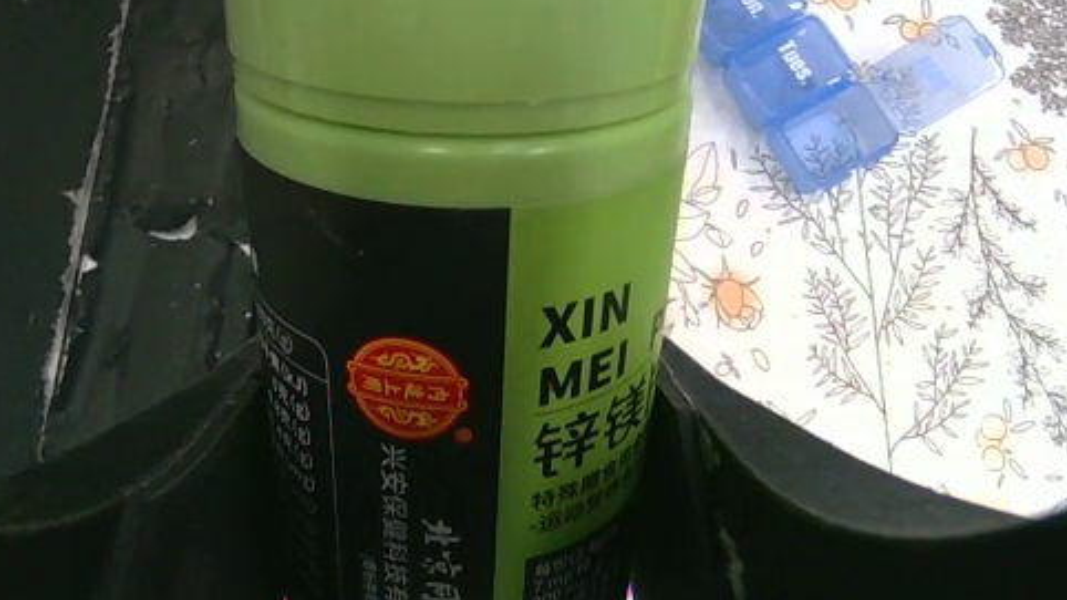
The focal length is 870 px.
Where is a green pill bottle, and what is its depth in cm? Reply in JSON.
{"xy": [461, 45], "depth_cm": 7.0}
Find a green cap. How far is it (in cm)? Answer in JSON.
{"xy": [408, 1], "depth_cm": 6.9}
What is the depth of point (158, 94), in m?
0.316
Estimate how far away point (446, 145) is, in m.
0.074
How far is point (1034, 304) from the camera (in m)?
0.311
